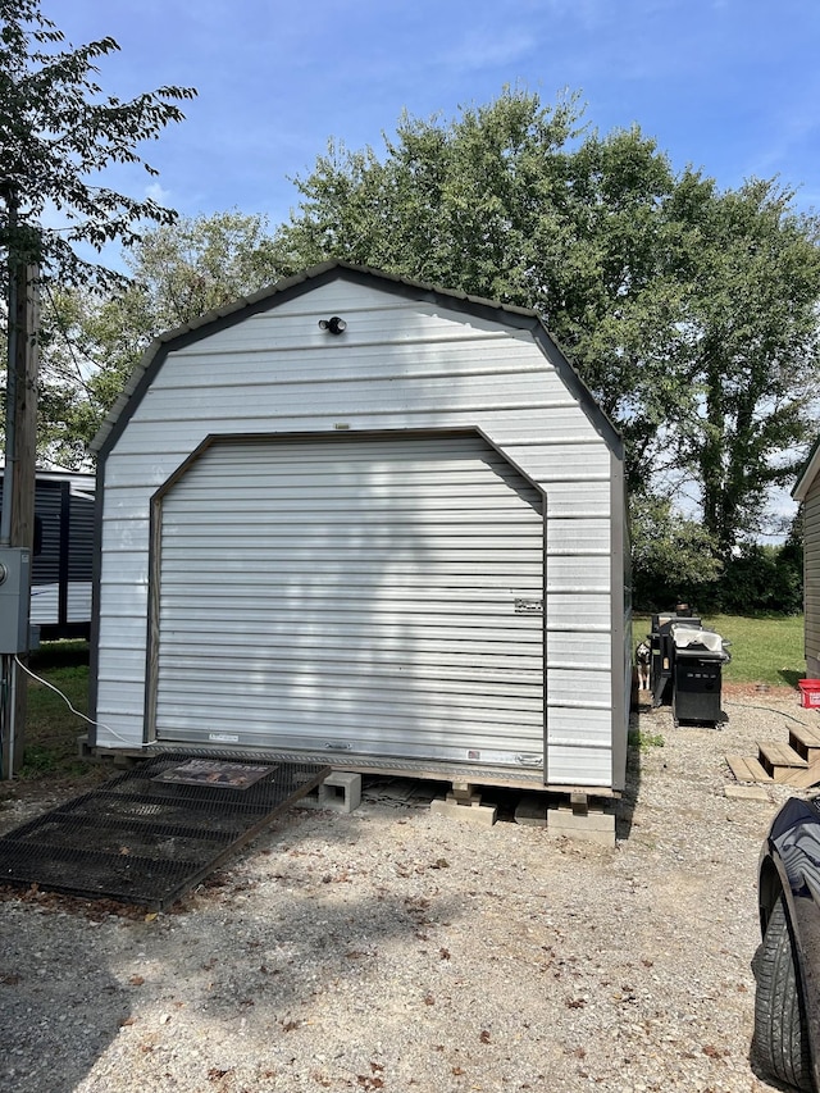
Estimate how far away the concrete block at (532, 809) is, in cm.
537.1
